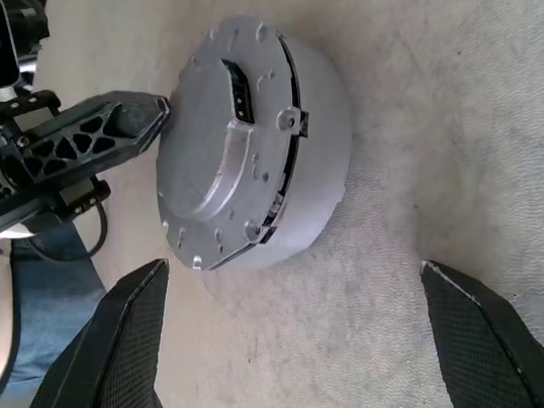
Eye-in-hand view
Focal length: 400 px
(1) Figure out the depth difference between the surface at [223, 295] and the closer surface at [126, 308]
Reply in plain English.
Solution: Something like 0.112 m.
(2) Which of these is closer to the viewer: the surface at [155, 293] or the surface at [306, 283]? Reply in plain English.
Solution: Going with the surface at [155, 293].
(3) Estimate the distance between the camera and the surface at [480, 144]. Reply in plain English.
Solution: About 0.100 m.
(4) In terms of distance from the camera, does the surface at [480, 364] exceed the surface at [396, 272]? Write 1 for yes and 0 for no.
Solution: 0
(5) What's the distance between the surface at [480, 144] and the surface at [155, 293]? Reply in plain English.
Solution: approx 0.086 m
